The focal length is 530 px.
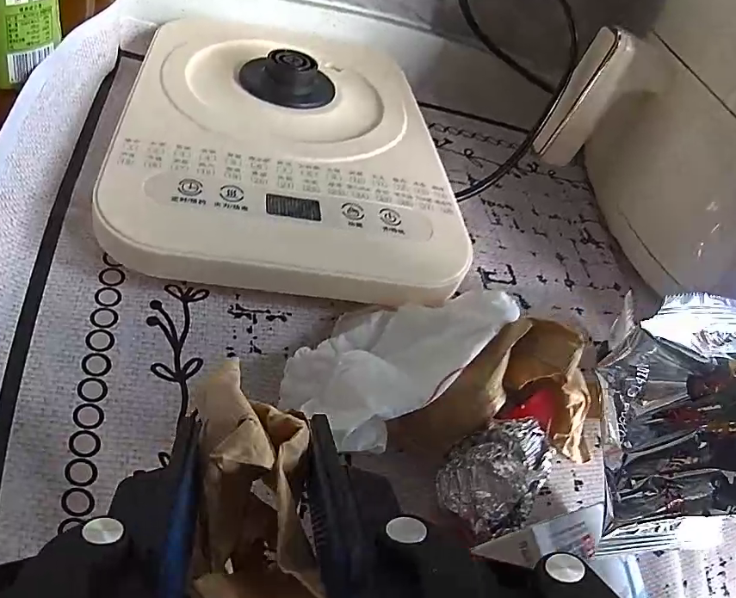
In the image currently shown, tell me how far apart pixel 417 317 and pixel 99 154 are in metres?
0.181

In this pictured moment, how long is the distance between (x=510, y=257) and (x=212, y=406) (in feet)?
0.726

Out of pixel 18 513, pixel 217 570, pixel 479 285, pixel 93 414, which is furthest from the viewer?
pixel 479 285

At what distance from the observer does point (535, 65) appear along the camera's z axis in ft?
1.304

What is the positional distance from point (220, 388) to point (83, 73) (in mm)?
237

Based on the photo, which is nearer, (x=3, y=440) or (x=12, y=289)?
(x=3, y=440)

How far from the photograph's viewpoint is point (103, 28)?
26.0 centimetres

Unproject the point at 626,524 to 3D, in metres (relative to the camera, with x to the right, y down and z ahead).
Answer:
(0.079, 0.064, 0.133)

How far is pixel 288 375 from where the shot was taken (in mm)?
185

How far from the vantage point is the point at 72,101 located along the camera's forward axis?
0.244 meters

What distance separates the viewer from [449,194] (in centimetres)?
26.6

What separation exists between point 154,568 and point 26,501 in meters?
0.106

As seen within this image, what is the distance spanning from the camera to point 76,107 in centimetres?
24.7

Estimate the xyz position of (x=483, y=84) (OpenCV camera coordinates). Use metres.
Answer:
(0.098, -0.168, 0.394)

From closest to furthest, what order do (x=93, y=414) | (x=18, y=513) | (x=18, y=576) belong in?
1. (x=18, y=576)
2. (x=18, y=513)
3. (x=93, y=414)

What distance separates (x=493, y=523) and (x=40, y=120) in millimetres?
263

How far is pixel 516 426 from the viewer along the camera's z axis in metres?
0.176

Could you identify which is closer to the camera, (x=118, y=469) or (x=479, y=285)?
(x=118, y=469)

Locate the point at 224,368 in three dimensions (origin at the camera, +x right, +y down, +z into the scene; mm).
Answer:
(-36, 18, 129)

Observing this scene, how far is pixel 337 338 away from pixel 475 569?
14.0cm

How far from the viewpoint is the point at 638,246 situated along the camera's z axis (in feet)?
1.072

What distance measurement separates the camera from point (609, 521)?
13.4 cm

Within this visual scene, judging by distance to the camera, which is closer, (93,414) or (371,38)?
(93,414)
